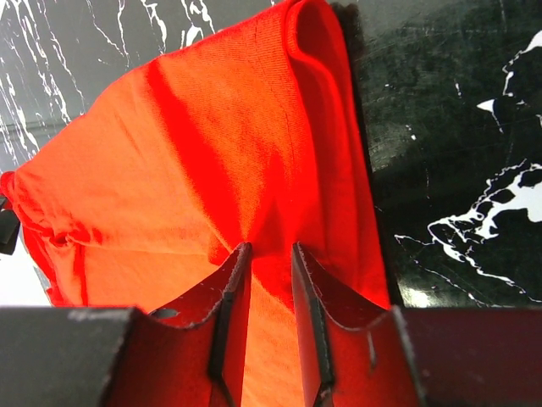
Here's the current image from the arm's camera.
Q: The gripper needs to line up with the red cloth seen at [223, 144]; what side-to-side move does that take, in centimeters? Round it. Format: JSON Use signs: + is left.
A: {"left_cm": 2}
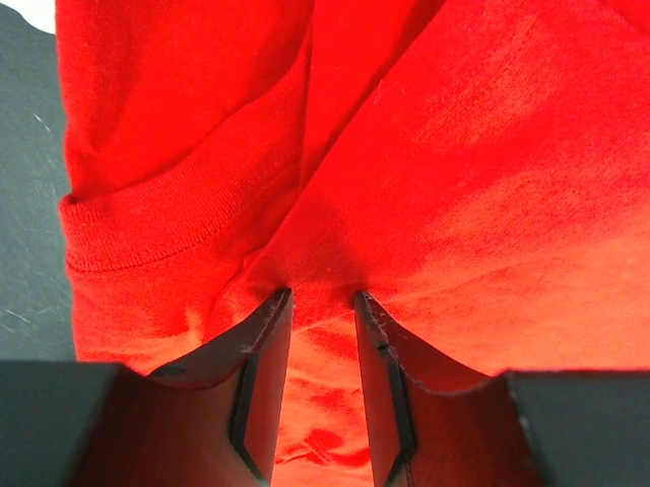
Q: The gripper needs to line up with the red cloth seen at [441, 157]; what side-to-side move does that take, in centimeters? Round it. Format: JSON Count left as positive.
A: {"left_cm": -4}
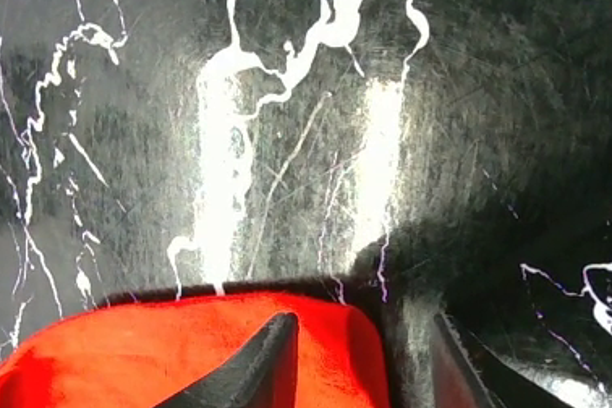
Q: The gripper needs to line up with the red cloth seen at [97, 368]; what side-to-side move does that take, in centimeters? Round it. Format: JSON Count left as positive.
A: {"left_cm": 9}
